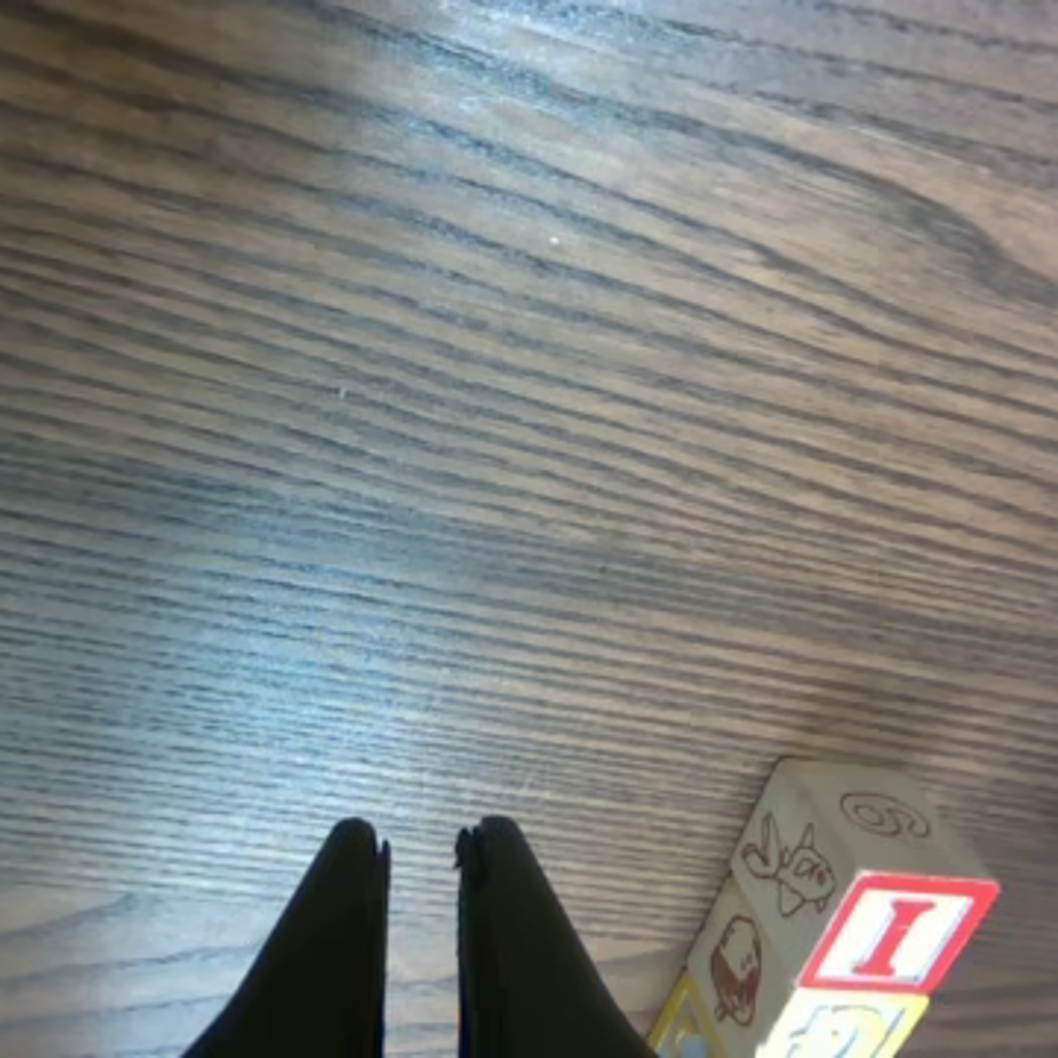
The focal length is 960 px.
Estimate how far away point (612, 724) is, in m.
0.181
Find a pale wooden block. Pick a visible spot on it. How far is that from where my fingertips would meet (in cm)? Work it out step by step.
Where the fingertips would meet: pixel (401, 870), depth ≈ 9.5 cm
Pale wooden block: pixel (868, 886), depth ≈ 16.5 cm
Forward = object depth - fingertip depth = 16.5 - 9.5 = 7.0 cm
Right of the fingertips ≈ 8.0 cm
Down from the fingertips ≈ 2.8 cm
Straight-line distance = sqrt(forward^2 + right^2 + down^2) = sqrt(7.0^2 + 8.0^2 + 2.8^2) = 11.0 cm
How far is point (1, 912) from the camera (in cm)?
18.5
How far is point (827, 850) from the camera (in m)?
0.172
